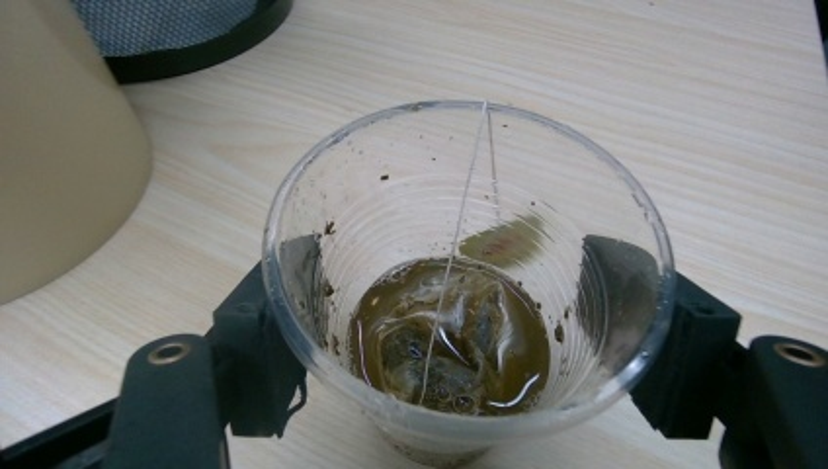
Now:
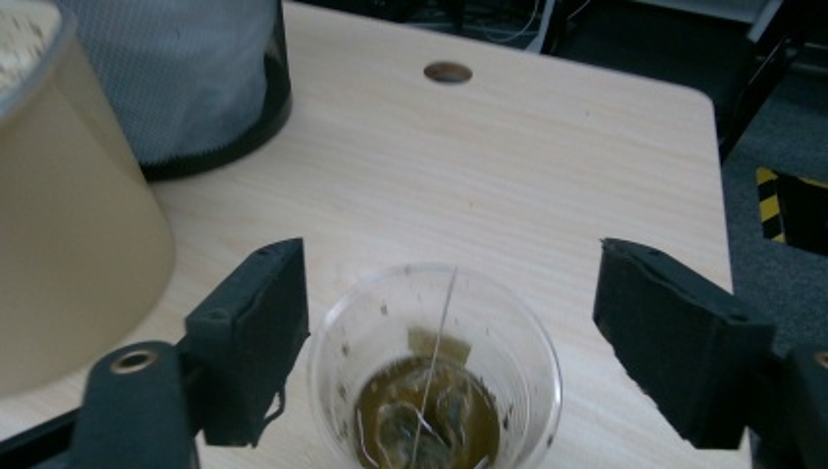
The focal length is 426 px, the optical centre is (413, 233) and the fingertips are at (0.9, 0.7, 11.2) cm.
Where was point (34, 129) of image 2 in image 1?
out of view
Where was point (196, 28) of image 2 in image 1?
out of view
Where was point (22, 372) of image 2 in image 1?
out of view
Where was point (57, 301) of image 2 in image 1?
out of view
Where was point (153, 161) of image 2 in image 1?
[123, 53]
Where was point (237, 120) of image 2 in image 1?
[226, 12]
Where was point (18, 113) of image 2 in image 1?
out of view
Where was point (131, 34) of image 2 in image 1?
out of view
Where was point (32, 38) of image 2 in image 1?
out of view
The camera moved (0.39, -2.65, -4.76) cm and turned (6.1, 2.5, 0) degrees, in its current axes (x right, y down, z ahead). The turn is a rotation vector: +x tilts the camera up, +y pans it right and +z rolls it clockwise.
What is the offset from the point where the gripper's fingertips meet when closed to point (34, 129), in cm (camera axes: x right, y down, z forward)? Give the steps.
Match in image 1: out of view, so can't triangulate
Estimated depth ≈ 14.7 cm
Right of the camera = (x − centre x) × depth / focal length = (34 − 413) × 14.7 / 426 = -13.1 cm
Down from the camera = (y − centre y) × depth / focal length = (129 − 233) × 14.7 / 426 = -3.6 cm
From the fingertips = (right, down, depth) − fingertips = (-13.1, -3.6, 14.7) − (0.9, 0.7, 11.2) = (-14.0, -4.3, 3.5) cm
Between the fingers? no
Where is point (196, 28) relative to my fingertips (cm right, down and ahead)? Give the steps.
Match in image 1: out of view, so can't triangulate
Estimated depth ≈ 25.0 cm
Right of the camera ≈ -12.9 cm
Down from the camera ≈ -12.2 cm
From the fingertips = (right, down, depth) − fingertips = (-12.9, -12.2, 25.0) − (0.9, 0.7, 11.2) = (-13.8, -12.9, 13.8) cm
Between the fingers? no
